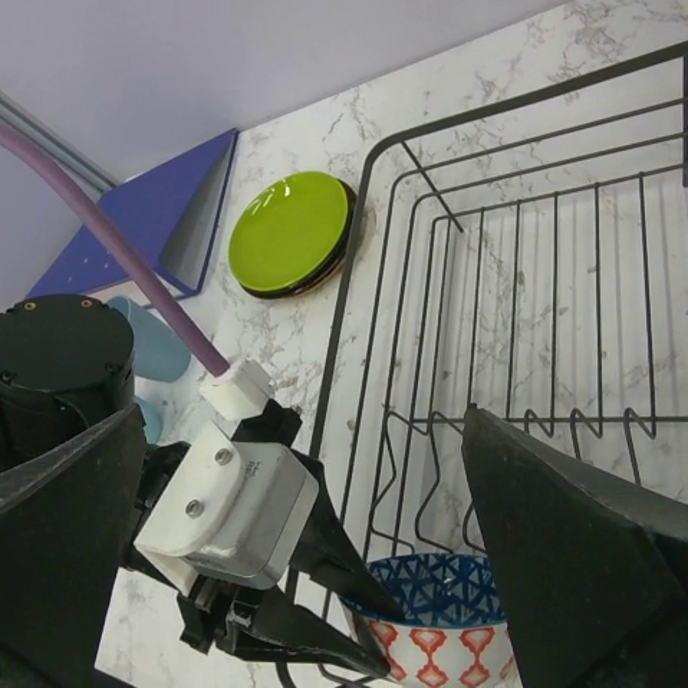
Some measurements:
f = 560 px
Relative to the end effector, the bowl near [450, 638] falls on the right.
